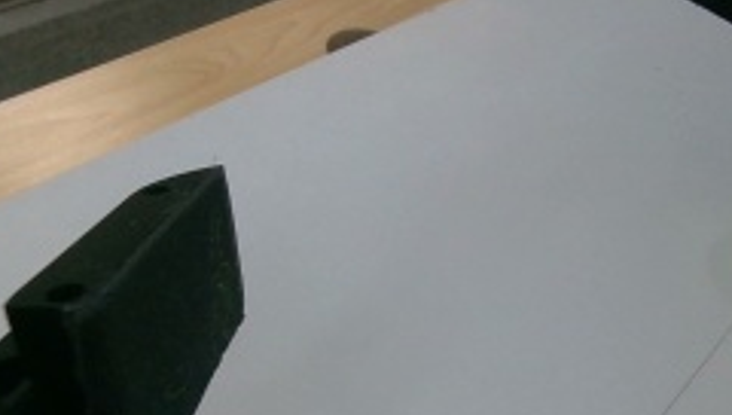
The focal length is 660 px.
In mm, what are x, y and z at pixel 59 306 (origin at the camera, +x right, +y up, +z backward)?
(-30, -10, -68)

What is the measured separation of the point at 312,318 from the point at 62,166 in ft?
0.613

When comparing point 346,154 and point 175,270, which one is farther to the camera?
point 346,154

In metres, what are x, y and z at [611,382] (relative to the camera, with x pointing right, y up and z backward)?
(0.113, -0.081, -0.289)

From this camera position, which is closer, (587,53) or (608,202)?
(608,202)

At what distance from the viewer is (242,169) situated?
1.236 ft

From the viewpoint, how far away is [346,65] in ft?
1.480

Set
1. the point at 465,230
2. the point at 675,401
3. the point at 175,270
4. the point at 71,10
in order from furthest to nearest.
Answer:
the point at 71,10 → the point at 465,230 → the point at 675,401 → the point at 175,270

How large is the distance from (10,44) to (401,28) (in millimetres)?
1370

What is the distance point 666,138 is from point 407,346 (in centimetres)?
23.9

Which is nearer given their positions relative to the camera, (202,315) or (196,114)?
(202,315)

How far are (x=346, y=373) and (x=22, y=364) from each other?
0.226m

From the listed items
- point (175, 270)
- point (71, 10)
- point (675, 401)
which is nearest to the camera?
point (175, 270)

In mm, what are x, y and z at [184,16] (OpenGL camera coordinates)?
(-425, 453, -1703)

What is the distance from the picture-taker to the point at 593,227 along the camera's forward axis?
0.358 m

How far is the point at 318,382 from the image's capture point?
0.286 metres

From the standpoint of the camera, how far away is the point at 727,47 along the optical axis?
1.635ft

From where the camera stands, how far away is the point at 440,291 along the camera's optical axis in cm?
32.3

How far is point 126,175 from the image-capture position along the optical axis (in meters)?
0.369

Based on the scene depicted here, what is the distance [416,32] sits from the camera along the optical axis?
0.484 metres

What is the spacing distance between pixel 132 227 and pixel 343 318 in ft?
0.756

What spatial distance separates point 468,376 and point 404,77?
8.82 inches

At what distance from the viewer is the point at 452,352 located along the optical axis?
0.979 ft
